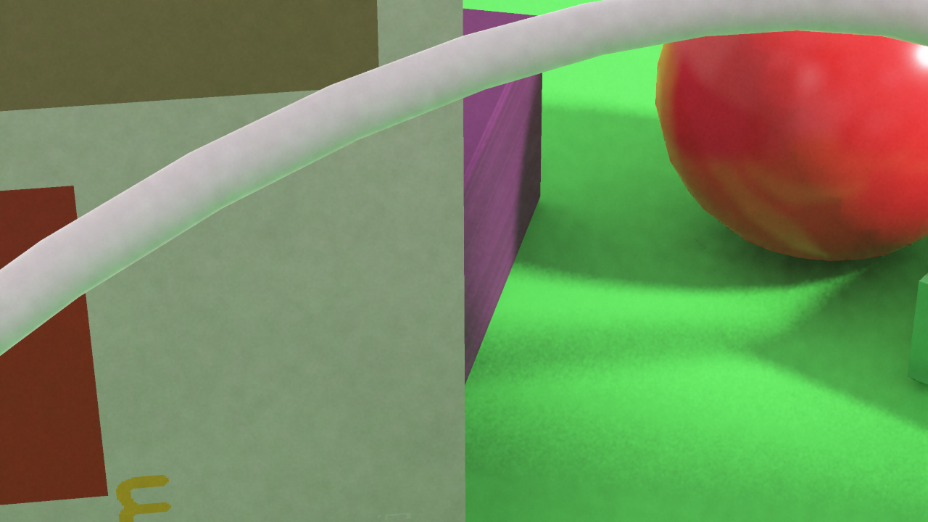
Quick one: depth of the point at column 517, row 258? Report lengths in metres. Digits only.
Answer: 0.529
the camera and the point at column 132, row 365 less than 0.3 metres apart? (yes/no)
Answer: no
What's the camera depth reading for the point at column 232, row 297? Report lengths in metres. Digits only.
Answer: 0.379
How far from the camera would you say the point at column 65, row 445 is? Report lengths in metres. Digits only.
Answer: 0.391
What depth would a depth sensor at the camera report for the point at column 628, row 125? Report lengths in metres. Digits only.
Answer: 0.584
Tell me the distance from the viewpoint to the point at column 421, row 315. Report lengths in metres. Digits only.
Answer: 0.386
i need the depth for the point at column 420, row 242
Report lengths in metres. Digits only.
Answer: 0.379
